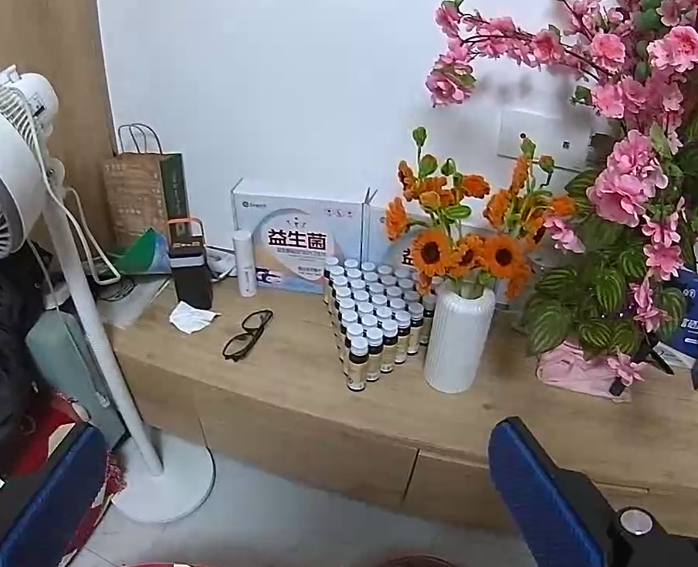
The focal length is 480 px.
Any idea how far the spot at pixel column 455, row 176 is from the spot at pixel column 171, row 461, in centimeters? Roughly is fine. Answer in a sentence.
Taking depth into account, the spot at pixel column 455, row 176 and the spot at pixel column 171, row 461 are 98 centimeters apart.
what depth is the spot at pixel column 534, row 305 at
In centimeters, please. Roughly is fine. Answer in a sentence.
The range from the camera to the spot at pixel column 534, row 305 is 80 centimeters.
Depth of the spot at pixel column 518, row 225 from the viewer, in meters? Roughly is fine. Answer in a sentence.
The range from the camera to the spot at pixel column 518, row 225 is 0.67 meters.
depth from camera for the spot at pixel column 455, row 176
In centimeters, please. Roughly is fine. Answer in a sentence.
The estimated depth of the spot at pixel column 455, row 176 from the camera is 69 centimeters.
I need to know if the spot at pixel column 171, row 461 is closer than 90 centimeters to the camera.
No.
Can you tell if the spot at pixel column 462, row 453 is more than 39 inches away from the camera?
No.
